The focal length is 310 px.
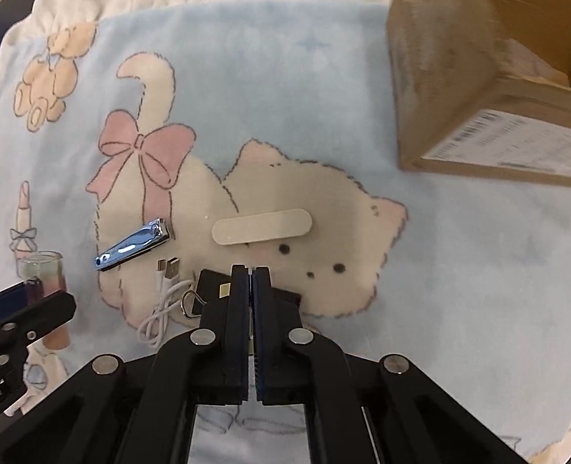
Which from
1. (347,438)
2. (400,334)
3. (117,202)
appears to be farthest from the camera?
(117,202)

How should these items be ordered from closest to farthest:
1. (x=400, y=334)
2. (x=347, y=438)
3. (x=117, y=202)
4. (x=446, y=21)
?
(x=347, y=438)
(x=446, y=21)
(x=400, y=334)
(x=117, y=202)

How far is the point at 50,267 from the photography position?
0.463 feet

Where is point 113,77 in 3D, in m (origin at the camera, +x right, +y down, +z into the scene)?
(-0.148, -0.133, 0.214)

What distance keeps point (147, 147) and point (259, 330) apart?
0.181 meters

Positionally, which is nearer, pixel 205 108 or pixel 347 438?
pixel 347 438

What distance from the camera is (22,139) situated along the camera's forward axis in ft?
0.740

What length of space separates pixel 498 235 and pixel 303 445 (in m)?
0.202

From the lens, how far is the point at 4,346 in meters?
0.088

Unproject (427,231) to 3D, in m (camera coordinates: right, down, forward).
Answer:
(0.093, 0.002, 0.187)

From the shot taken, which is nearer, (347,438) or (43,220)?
(347,438)

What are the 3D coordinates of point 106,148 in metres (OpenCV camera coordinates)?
(-0.144, -0.066, 0.215)

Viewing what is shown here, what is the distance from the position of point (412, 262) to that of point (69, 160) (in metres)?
0.285

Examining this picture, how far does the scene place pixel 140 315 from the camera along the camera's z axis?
8.26 inches

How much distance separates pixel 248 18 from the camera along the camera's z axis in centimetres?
20.0

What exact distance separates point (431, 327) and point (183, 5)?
321mm

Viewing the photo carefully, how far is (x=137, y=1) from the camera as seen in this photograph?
0.206 meters

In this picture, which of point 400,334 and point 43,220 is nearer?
point 400,334

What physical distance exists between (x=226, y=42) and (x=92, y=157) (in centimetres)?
14.6

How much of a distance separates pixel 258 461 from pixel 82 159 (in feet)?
0.948

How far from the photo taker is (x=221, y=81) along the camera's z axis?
0.204 meters

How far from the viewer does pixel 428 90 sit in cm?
11.4

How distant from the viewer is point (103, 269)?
0.213m
